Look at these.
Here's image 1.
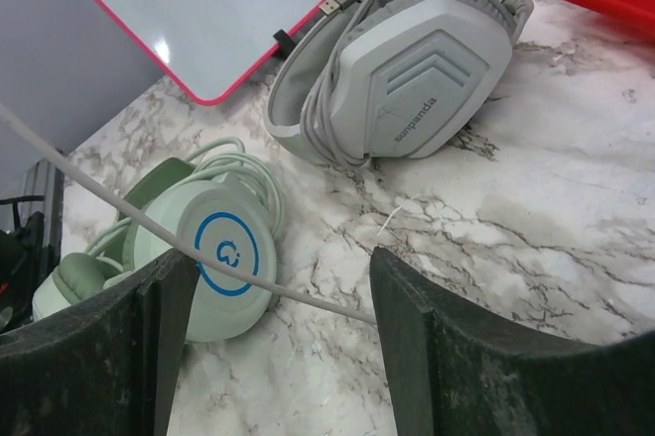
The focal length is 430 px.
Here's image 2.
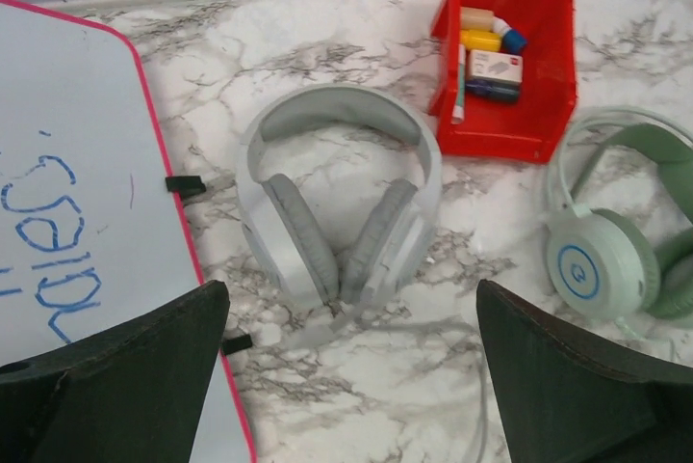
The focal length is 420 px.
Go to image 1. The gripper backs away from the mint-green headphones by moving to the right.
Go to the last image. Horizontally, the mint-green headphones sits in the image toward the right.
